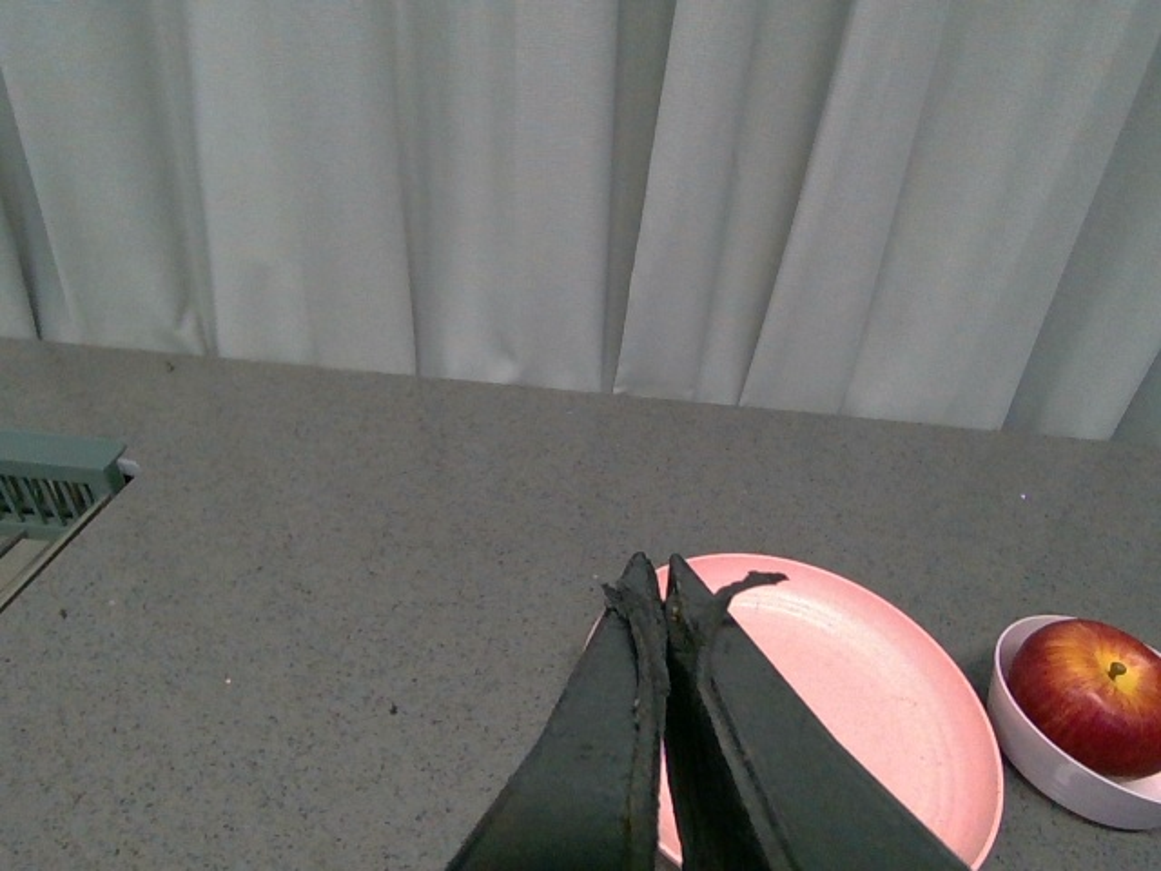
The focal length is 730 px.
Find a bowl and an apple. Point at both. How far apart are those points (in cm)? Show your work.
Bowl: pixel (1118, 802), depth ≈ 35.7 cm
Apple: pixel (1082, 679), depth ≈ 37.2 cm
Gap in the image plane ≈ 5.6 cm
Depth gap = 37.2 - 35.7 = 1.5 cm
Distance = √(gap in the image plane² + depth gap²) = √(5.6² + 1.5²) = 5.8 cm
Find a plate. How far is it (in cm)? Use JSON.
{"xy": [877, 679], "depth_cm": 43.8}
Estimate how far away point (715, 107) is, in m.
0.568
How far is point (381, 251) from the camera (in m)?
0.667
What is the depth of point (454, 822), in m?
0.357
